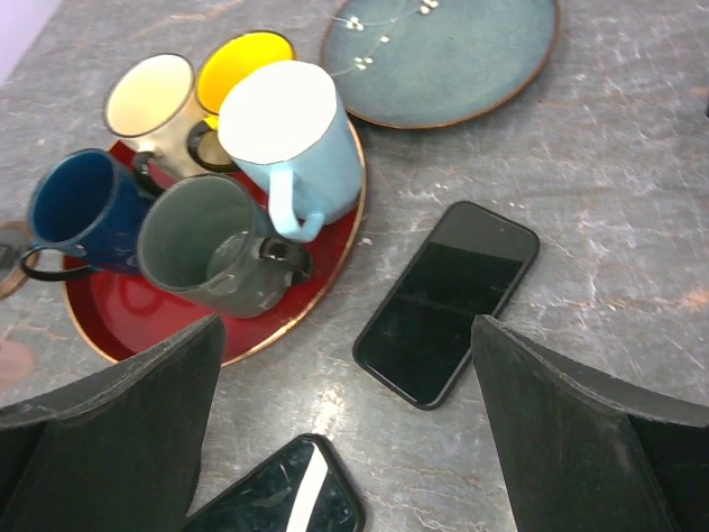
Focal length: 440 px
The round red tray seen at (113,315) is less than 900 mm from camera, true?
Yes.
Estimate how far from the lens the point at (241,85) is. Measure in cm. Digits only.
30
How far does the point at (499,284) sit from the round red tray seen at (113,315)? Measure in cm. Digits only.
34
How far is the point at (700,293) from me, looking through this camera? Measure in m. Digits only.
0.28
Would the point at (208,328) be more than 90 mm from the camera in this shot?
Yes.
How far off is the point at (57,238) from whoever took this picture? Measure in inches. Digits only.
14
